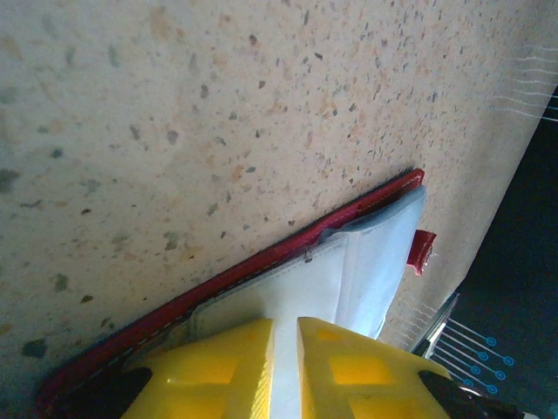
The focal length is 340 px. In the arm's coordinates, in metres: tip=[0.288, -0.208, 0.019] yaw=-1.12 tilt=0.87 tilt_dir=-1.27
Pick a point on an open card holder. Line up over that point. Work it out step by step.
Open card holder: pixel (254, 270)
Spot straight below the gripper: (274, 327)
Offset right in the image ~ -0.001 m
Offset up in the image ~ 0.018 m
Image right, in the arm's axes = (cos(yaw), sin(yaw)) = (cos(-1.12), sin(-1.12)) = (0.436, -0.900)
Image up, in the arm's axes = (-sin(yaw), cos(yaw)) = (0.900, 0.436)
Move = offset right * image right + offset up * image up = -0.001 * (0.436, -0.900) + 0.018 * (0.900, 0.436) = (0.016, 0.009) m
New position = tip + move = (0.288, -0.208) + (0.016, 0.009) = (0.304, -0.199) m
Length of the move = sqrt(0.016**2 + 0.009**2) = 0.018 m
Lined up to begin with (within 0.02 m)? 0.018 < 0.02, so yes
